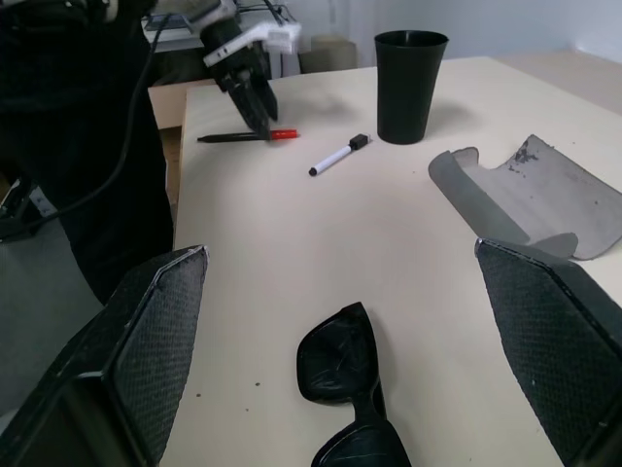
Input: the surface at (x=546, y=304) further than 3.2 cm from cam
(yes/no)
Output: Yes.
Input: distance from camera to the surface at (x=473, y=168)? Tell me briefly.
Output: Around 41.7 cm.
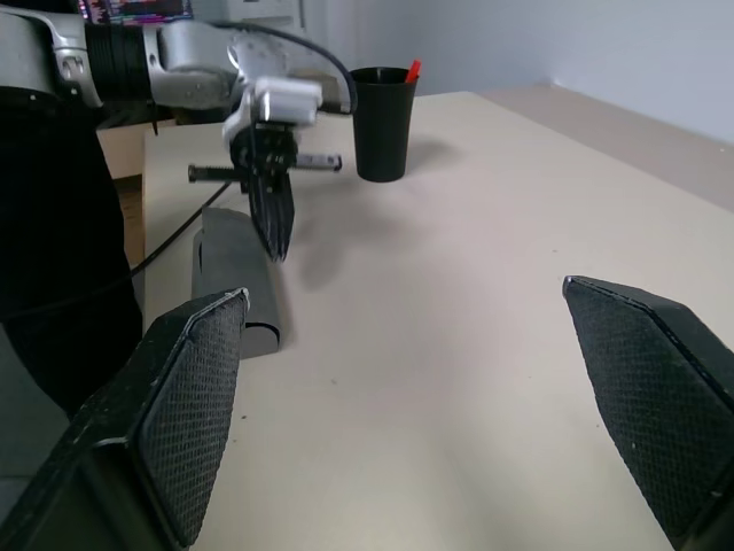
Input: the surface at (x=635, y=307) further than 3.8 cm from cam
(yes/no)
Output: Yes.
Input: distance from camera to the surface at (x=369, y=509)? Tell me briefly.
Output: Around 23.4 cm.
